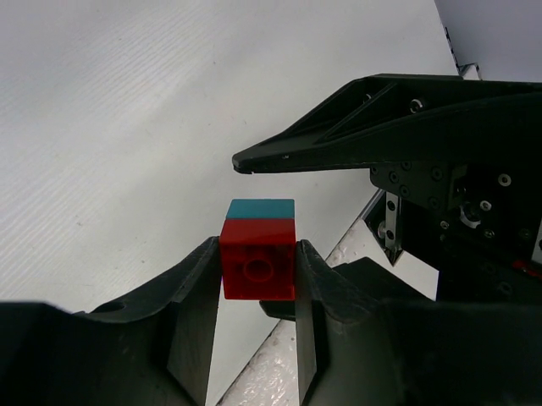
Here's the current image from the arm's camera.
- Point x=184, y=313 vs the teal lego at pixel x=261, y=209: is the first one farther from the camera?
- nope
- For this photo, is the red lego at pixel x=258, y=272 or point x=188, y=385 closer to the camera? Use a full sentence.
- Checking the red lego at pixel x=258, y=272 against point x=188, y=385, the one with less depth is point x=188, y=385.
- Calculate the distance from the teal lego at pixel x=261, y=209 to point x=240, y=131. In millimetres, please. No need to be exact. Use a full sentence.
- The real-world distance between the teal lego at pixel x=261, y=209 and point x=240, y=131 is approximately 228 millimeters.
